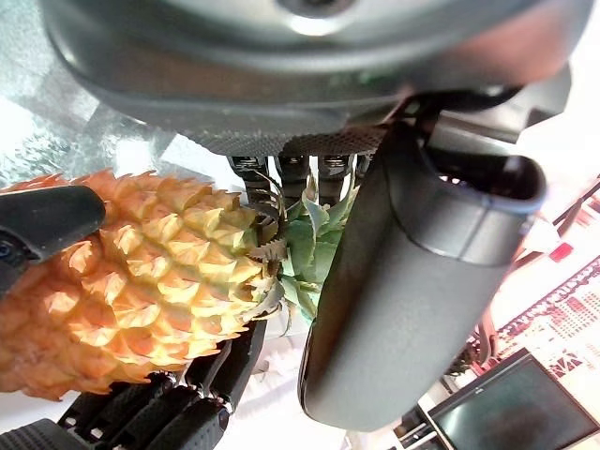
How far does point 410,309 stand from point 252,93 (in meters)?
0.052

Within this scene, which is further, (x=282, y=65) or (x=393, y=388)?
(x=393, y=388)

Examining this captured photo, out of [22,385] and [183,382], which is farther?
[183,382]

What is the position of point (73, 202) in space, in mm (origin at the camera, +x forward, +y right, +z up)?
(100, -84, 13)

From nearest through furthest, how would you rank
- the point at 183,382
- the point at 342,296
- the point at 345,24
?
the point at 345,24 < the point at 342,296 < the point at 183,382

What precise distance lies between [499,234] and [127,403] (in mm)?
160

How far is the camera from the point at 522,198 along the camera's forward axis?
2.19 inches

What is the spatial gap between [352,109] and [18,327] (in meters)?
0.130

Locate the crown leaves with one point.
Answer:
(306,248)

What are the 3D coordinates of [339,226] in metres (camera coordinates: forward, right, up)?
(0.129, 0.013, 0.005)

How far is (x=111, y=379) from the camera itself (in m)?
0.108

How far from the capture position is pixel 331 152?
0.093 metres

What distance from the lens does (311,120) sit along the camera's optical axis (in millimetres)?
57

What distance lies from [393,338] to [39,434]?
14.8cm

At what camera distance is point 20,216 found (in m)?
0.088

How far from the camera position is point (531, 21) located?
0.039 metres

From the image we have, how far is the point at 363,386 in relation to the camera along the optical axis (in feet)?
0.254

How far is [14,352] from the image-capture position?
9.8 centimetres
